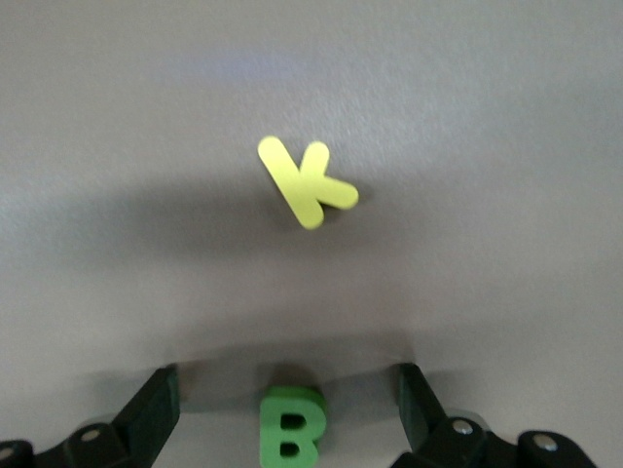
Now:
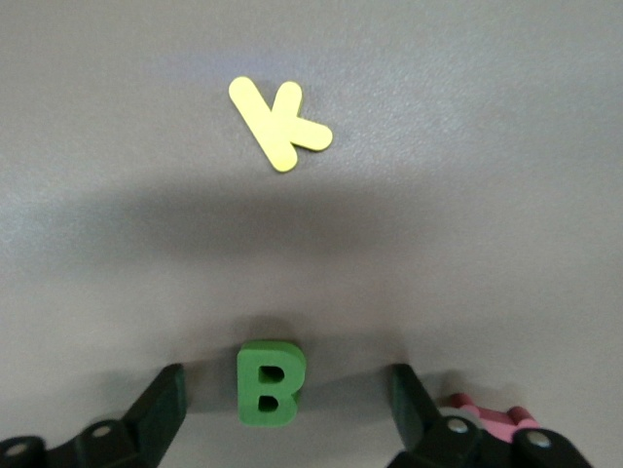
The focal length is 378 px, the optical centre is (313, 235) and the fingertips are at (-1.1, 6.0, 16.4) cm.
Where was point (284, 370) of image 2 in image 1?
[306, 417]
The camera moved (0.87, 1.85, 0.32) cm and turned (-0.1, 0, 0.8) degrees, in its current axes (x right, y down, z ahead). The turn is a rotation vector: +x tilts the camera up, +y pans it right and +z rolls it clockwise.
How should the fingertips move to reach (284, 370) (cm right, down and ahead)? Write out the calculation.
In image 1: (306, 417)
Lens distortion: small
Corrected for the turn = (306, 417) rotated by (0.1, 0, -0.8) degrees = (309, 416)
Shift in y = 416 - 370 = 46 px
Pixels from centre = 416 - 235 = 181 px
Depth = (focal length * move down - pixels from centre * move ahead) / shift = (378 * 1.85 - 181 * 0.32) / 46 = (699.3 - 57.92) / 46 = 641.38 / 46 = 13.9 cm
Right of the camera = (x - centre x) * depth / focal length = (284 - 313) * 13.9 / 378 = -1.1 cm
Down from the camera = (y - centre y) * depth / focal length = (370 - 235) * 13.9 / 378 = 5.0 cm
From the fingertips = (right, down, depth) - fingertips = (-1.1, 5.0, 13.9) - (-1.1, 6.0, 16.4) = (0.0, -1.0, -2.5) cm
If I closed now, would that point be between the fingertips? maybe
